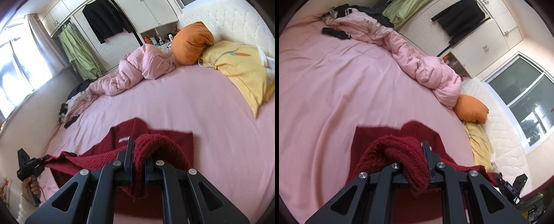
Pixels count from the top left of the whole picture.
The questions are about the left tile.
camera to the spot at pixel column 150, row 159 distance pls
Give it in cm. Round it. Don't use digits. Eight centimetres.
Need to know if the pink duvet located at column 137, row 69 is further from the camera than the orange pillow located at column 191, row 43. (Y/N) Y.
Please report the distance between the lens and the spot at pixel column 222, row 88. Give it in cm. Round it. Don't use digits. Thirty-four centimetres.
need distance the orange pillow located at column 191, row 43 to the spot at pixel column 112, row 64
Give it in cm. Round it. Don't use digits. One hundred thirty centimetres.
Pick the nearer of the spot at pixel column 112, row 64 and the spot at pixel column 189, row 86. The spot at pixel column 189, row 86.
